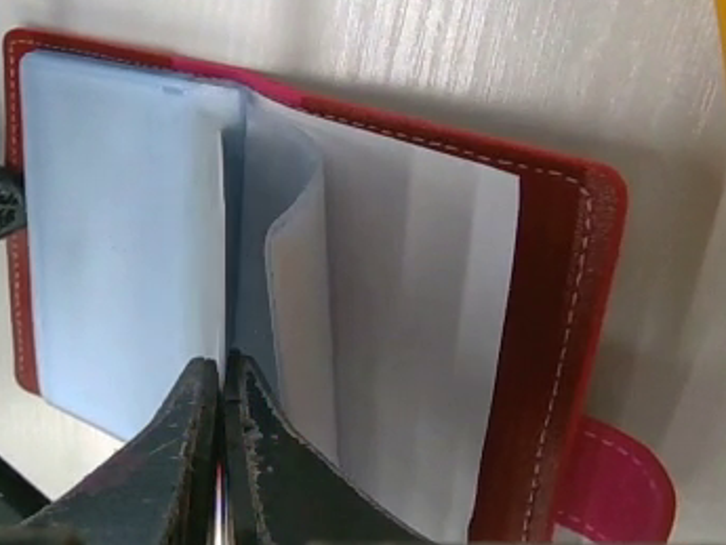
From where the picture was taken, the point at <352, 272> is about 16 centimetres away.
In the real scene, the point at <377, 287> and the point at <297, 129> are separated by 3 centimetres, point to point.
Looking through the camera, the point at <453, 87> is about 14 centimetres away.
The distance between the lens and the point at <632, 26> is 12 centimetres.
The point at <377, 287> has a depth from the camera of 16 centimetres.
